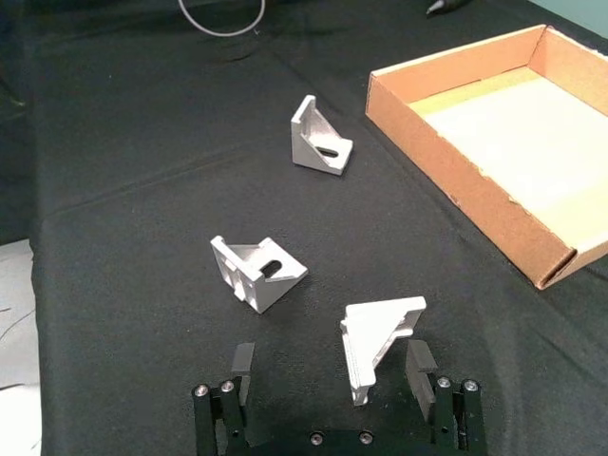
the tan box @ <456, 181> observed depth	26 centimetres
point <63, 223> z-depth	25 centimetres
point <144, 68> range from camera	37 centimetres
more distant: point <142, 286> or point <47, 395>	Point <142, 286>
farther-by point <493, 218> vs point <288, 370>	4 centimetres
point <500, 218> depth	24 centimetres
